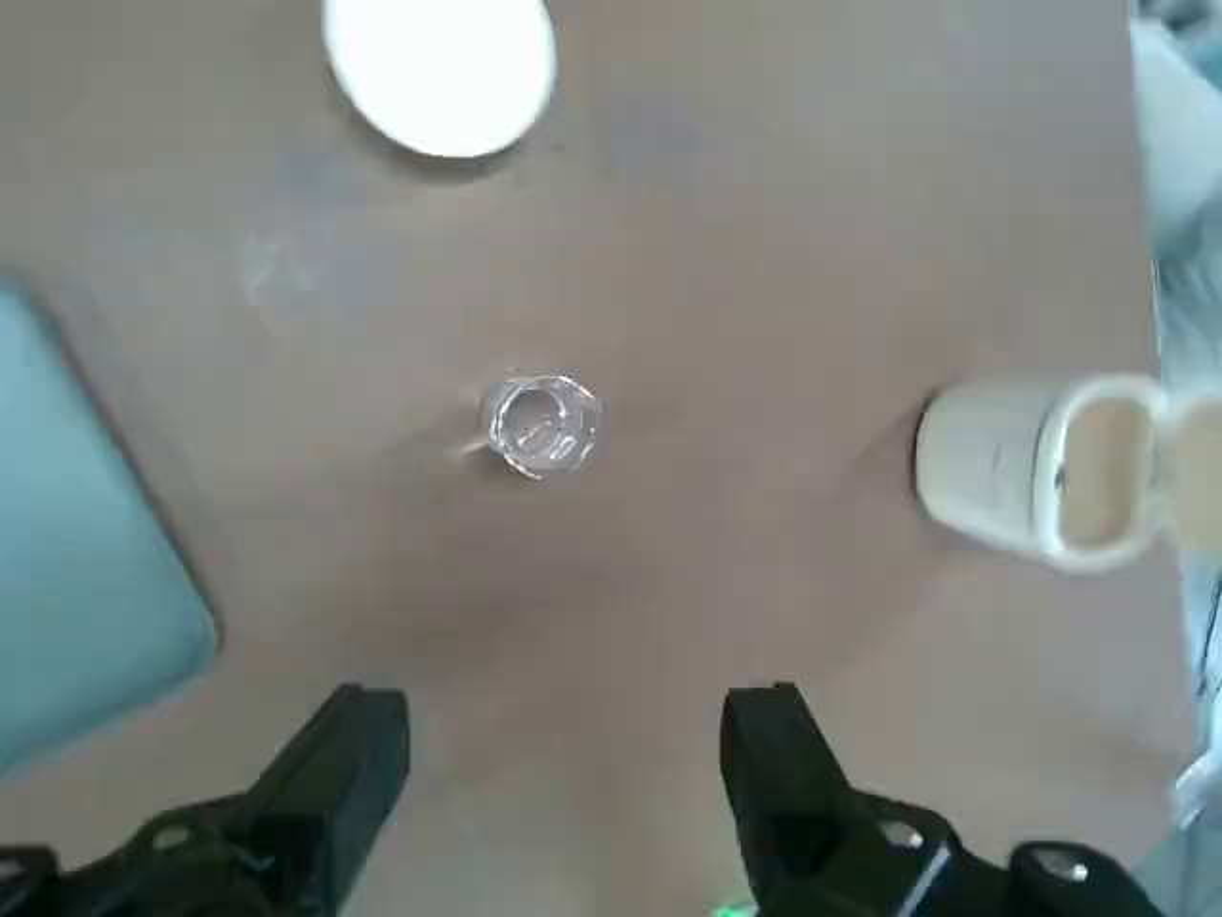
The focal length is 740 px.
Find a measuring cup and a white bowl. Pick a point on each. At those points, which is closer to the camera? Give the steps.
Measuring cup: pixel (541, 423), depth ≈ 49.7 cm
White bowl: pixel (443, 71), depth ≈ 42.0 cm
Compare the depths: 42.0 < 49.7
Closer: white bowl
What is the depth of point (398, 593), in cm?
47.7
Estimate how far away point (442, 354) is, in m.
0.466
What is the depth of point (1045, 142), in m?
0.627
